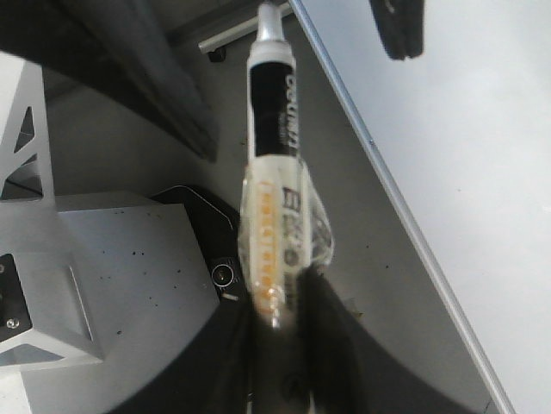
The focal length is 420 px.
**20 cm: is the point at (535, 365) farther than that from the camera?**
yes

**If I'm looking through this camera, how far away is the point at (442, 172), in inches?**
15 in

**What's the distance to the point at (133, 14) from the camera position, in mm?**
103 mm

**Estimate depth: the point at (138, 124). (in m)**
1.24 m

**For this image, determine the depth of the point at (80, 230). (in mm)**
631 mm

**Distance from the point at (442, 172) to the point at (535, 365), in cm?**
18 cm

